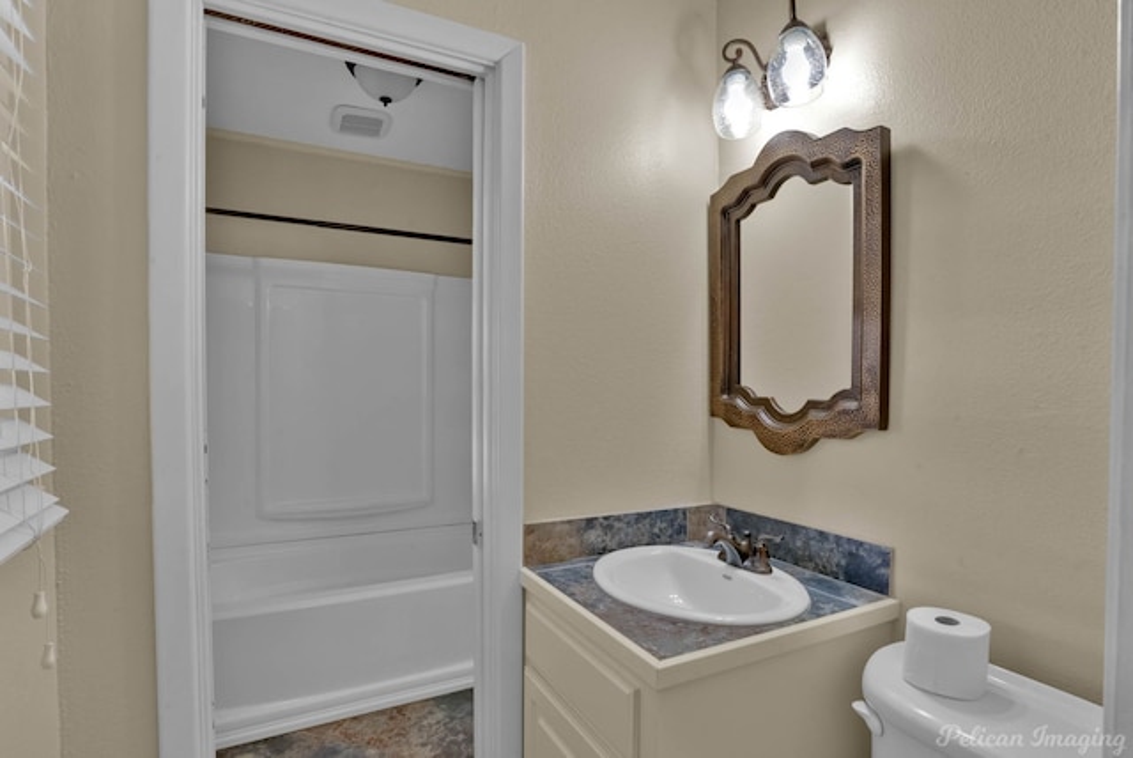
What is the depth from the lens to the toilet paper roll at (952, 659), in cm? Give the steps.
Edges: (947, 609), (947, 698)
Actual span parallel to the image plane ≈ 14.9 cm
Apparent span = 698 − 609 = 89 px
Focal length ≈ 580 px
Depth = focal length × actual span / apparent span = 580 × 14.9 / 89 = 97.1 cm
